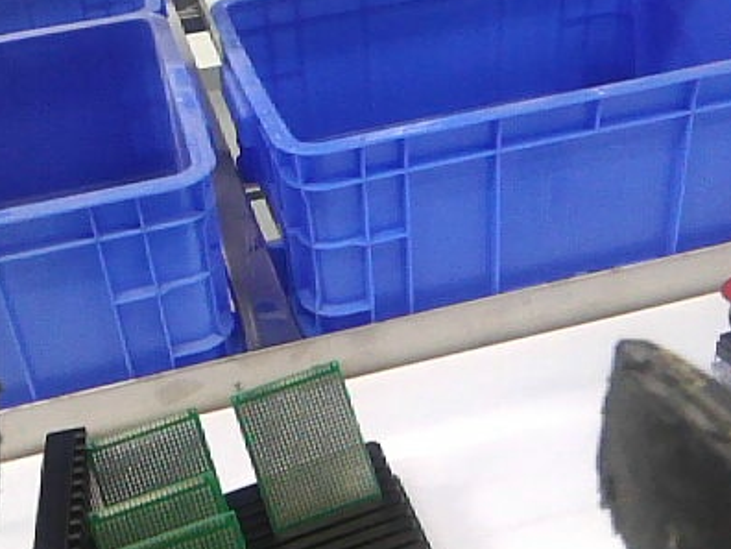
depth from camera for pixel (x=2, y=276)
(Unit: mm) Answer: about 539 millimeters
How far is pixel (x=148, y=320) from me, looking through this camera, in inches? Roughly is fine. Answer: about 23 inches
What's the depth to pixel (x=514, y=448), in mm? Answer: about 566 millimeters
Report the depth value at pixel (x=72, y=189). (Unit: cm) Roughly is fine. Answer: about 83 centimeters
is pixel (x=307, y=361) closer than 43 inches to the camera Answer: yes
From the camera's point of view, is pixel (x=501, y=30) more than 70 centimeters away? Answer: yes
